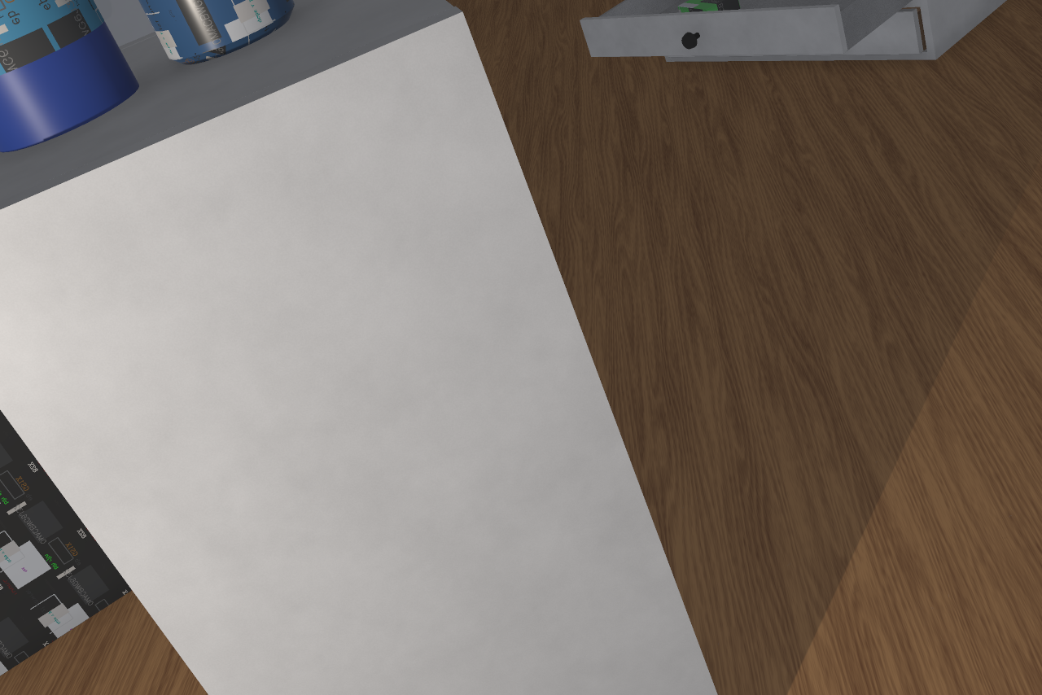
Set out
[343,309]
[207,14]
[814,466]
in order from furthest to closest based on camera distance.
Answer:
1. [814,466]
2. [207,14]
3. [343,309]

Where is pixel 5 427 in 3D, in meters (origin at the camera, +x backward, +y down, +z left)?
(-1.145, 0.085, 0.547)

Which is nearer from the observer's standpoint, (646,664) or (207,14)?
(207,14)

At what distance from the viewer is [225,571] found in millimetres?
609

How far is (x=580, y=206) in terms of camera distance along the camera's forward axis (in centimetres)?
174.2

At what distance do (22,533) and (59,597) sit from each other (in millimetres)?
93

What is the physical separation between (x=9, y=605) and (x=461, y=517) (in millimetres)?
803

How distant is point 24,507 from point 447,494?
29.63 inches

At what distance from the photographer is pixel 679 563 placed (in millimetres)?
1003

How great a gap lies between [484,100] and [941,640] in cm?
57.9

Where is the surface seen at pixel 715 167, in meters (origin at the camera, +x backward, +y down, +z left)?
(-1.691, -0.282, -0.305)

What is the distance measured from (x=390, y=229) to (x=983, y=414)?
712mm

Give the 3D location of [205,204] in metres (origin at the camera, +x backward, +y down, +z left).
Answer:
(-0.517, -0.068, 0.151)

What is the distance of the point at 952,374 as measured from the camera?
1092 mm

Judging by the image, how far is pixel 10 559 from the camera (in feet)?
3.90

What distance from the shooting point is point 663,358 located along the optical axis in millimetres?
1296

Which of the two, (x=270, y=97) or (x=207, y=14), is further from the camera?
(x=207, y=14)

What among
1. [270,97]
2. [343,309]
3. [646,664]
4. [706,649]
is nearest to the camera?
[270,97]

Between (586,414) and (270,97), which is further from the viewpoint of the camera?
(586,414)

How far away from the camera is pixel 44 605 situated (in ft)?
4.01

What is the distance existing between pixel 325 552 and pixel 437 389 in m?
0.12

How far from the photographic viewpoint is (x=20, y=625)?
1.21 meters

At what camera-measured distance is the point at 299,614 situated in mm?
634
